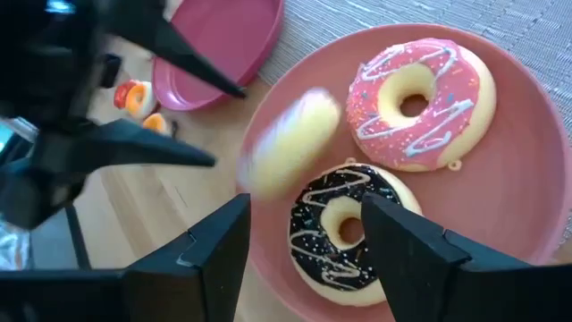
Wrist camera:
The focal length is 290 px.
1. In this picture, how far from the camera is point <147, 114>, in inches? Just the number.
14.8
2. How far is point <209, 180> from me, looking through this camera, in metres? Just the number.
0.288
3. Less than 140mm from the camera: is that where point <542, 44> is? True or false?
false
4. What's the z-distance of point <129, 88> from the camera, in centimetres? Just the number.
40.6
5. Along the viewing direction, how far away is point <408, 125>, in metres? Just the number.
0.173
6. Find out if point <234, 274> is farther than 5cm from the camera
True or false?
true
